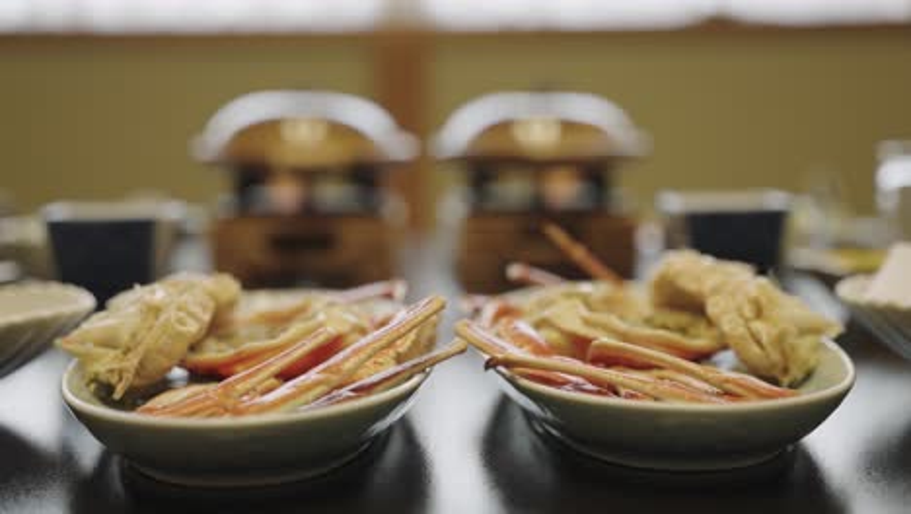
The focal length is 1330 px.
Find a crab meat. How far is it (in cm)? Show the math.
Location: (631, 368)
Edge pixels: (456, 330), (795, 392)
Apparent span = √((795 − 456)² + (392 − 330)²) = 345 px
Actual span ≈ 18.0 cm
Distance from the camera = focal length × actual span ÷ apparent span = 1330 × 18.0 ÷ 345 = 69.4 cm
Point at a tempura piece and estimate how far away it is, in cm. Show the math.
Location: (148, 330)
Edge pixels: (82, 367), (236, 283)
Apparent span = √((236 − 82)² + (367 − 283)²) = 175 px
Actual span ≈ 9.5 cm
Distance from the camera = focal length × actual span ÷ apparent span = 1330 × 9.5 ÷ 175 = 72.2 cm
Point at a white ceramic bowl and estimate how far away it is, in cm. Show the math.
Location: (238, 437)
Edge pixels: (98, 437), (405, 409)
Apparent span = √((405 − 98)² + (437 − 409)²) = 308 px
Actual span ≈ 14.9 cm
Distance from the camera = focal length × actual span ÷ apparent span = 1330 × 14.9 ÷ 308 = 64.3 cm
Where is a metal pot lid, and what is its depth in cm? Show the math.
Location: (302, 131)
Edge pixels: (203, 129), (415, 139)
Apparent span = √((415 − 203)² + (139 − 129)²) = 212 px
Actual span ≈ 22.7 cm
Distance from the camera = focal length × actual span ÷ apparent span = 1330 × 22.7 ÷ 212 = 142.4 cm
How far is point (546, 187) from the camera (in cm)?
143.1
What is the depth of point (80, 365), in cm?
73.3
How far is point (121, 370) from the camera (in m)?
0.715
